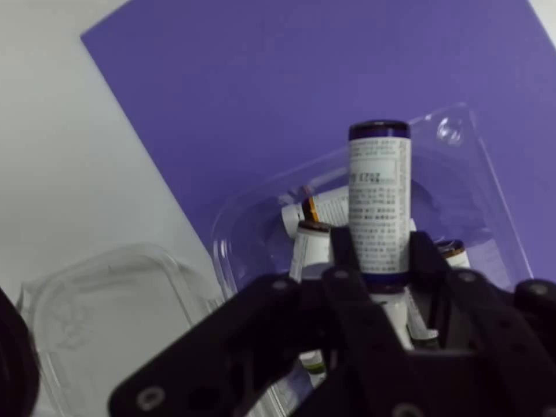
1. Tell me the distance between the violet-blue mat at pixel (279,76) and the white-labelled bottle at pixel (379,197). In cm, please.
15.3 centimeters.
2. Say the depth of the violet-blue mat at pixel (279,76). In cm, please.
28.2 centimeters.
3. How far does the camera sit from the spot at pixel (329,49) (cm)?
27.6 centimeters.
4. Looking at this photo, what's the depth of the spot at pixel (506,98) (cm)?
26.1 centimeters.
5. If I'm looking through this camera, how far away is the white-labelled bottle at pixel (379,197) (cm)?
15.9 centimeters.
6. From this vantage point, how far off is the spot at pixel (289,41) (cm)?
27.9 centimeters.
